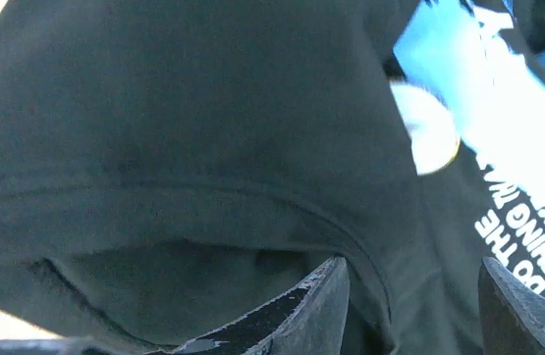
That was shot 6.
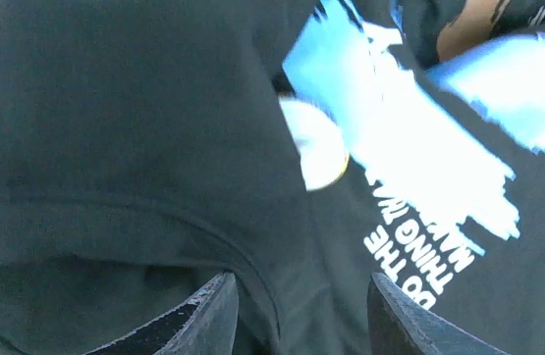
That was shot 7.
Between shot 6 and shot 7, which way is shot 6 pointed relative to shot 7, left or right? left
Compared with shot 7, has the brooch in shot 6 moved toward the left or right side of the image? right
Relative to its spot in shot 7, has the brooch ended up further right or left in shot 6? right
